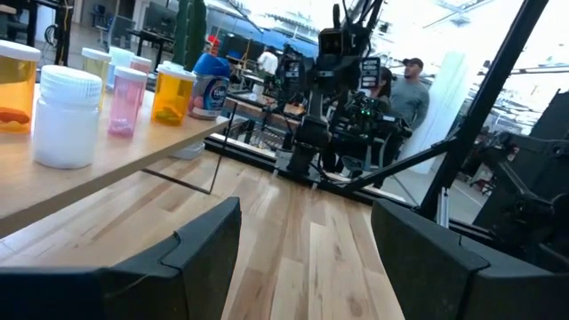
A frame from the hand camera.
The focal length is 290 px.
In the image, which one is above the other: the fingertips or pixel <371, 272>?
The fingertips.

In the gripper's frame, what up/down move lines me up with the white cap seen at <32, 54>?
Up 2.3 inches.

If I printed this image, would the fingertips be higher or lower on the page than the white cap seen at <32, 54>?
Lower.

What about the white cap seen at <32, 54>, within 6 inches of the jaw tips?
No.

